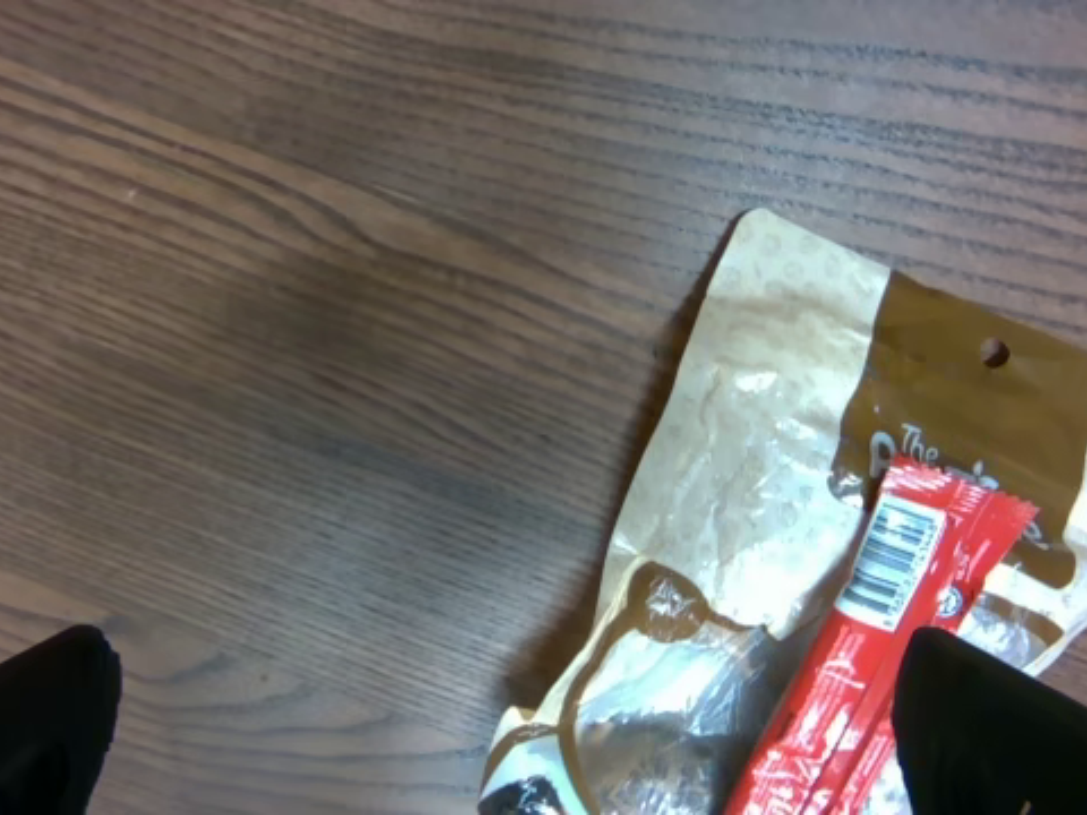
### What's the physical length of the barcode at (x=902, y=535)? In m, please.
0.032m

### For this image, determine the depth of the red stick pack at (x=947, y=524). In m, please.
0.176m

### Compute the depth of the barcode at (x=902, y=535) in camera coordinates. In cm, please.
17.8cm

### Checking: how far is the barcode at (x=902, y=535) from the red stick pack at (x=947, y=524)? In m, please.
0.011m

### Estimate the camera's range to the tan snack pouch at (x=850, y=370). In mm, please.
194mm

